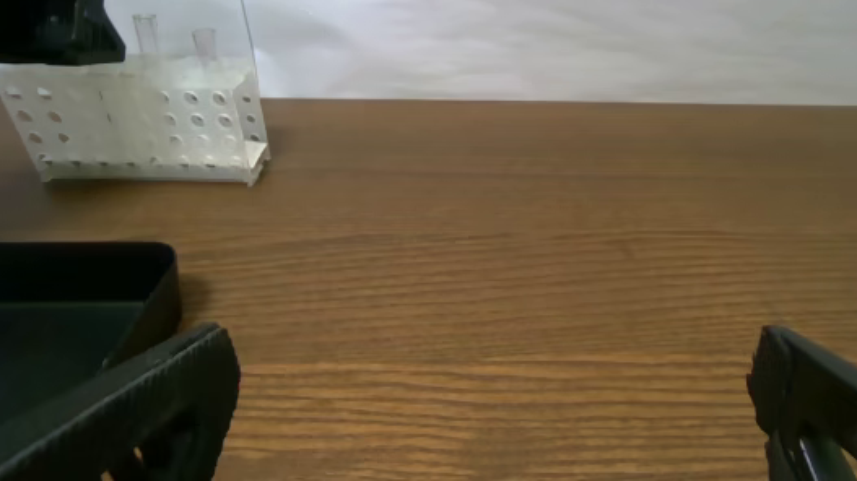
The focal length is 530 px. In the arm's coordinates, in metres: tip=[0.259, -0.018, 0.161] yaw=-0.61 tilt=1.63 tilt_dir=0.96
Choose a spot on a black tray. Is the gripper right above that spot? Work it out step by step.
Black tray: pixel (64, 314)
Going straight down, the gripper lands: below the image
Error right in the image ~ -0.263 m
Error up in the image ~ 0.148 m
Image right, in the arm's axes = (cos(yaw), sin(yaw)) = (cos(-0.61), sin(-0.61)) = (0.820, -0.573)
Image up, in the arm's axes = (-sin(yaw), cos(yaw)) = (0.573, 0.820)
Move = error right * image right + error up * image up = -0.263 * (0.820, -0.573) + 0.148 * (0.573, 0.820) = (-0.131, 0.272) m
Goal = tip + move = (0.259, -0.018) + (-0.131, 0.272) = (0.128, 0.254) m
Length of the move = sqrt((-0.131)**2 + 0.272**2) = 0.302 m
Lined up (within 0.02 m)? 0.302 >= 0.02, so no
